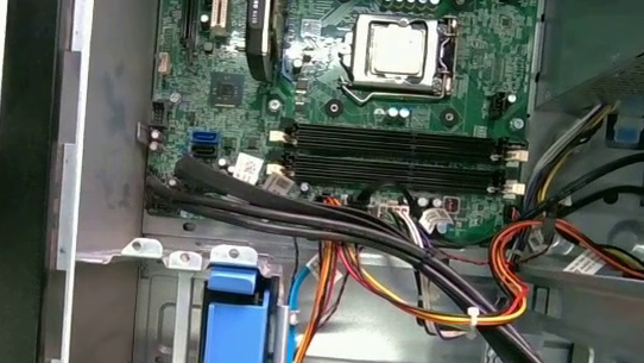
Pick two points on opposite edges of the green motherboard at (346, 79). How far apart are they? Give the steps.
True size ≈ 24.6 cm
Edge pixels: (155, 79), (530, 79)
Apparent size = 530 - 155 = 375 px
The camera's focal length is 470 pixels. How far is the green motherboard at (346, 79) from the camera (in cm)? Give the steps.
Depth = focal length · true size / apparent size = 470 · 24.6 / 375 = 30.8 cm
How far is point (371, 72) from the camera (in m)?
0.30
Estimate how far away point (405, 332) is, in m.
0.33
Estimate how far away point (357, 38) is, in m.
0.30
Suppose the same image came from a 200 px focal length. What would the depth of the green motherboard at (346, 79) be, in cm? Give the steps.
Depth = focal length · true size / apparent size = 200 · 24.6 / 375 = 13.1 cm
